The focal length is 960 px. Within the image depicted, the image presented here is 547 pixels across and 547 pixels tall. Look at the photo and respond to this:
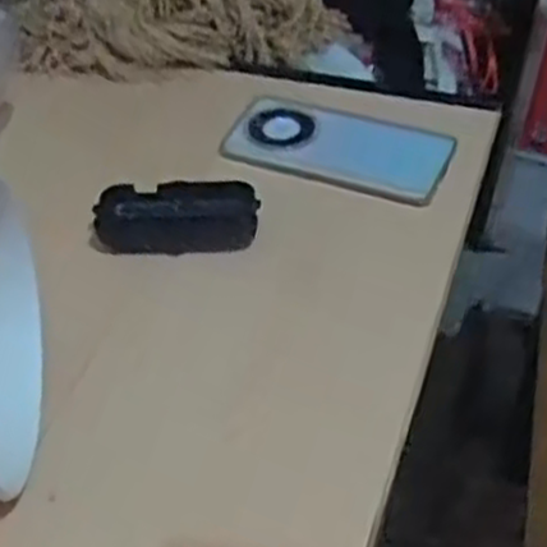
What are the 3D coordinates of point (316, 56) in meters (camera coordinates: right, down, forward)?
(0.037, -0.189, 0.851)

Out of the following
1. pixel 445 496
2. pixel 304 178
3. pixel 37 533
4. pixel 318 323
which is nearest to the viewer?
pixel 37 533

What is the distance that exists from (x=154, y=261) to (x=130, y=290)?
1.38 inches

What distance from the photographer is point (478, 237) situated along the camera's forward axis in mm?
1453

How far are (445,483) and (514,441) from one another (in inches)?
4.11

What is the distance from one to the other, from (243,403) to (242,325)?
0.05 meters

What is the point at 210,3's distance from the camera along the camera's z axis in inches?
32.06

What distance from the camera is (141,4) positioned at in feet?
2.63

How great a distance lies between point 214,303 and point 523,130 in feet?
2.89

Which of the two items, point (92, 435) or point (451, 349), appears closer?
point (92, 435)

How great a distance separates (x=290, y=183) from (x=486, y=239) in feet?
2.68

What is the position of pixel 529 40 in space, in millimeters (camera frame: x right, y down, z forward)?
(319, -291, 1237)

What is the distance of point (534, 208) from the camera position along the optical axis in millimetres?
1414

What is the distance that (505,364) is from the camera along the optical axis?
1.17m

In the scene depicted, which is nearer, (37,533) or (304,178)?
(37,533)

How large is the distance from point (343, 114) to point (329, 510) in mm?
349

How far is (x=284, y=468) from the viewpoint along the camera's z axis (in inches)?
21.17

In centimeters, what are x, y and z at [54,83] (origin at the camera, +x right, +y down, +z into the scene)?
(-18.5, -16.0, 80.6)

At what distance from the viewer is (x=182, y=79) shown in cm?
79.9

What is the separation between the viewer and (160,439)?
1.801 feet

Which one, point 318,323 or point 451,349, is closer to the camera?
point 318,323

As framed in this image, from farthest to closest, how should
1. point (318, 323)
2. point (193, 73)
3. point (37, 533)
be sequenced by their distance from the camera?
point (193, 73), point (318, 323), point (37, 533)

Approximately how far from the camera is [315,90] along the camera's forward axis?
2.567 ft
